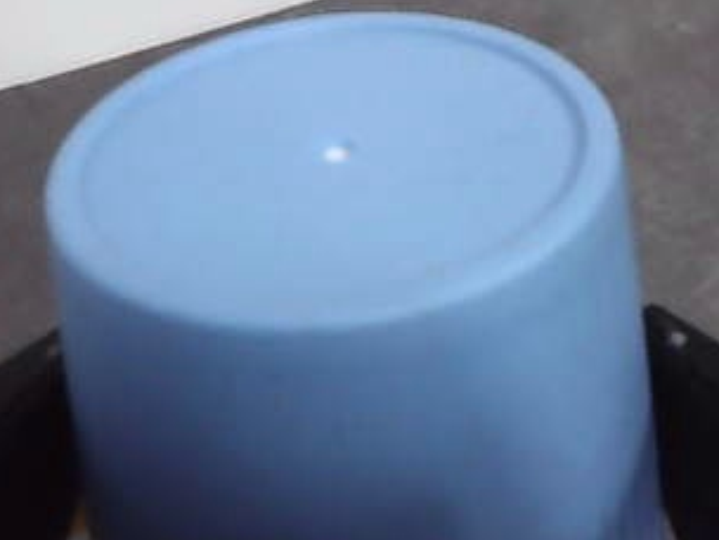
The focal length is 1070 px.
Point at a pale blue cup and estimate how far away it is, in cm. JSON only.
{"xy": [341, 247], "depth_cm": 9.0}
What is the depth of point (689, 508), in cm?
11.4
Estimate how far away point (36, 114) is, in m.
0.641
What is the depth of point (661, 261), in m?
0.500
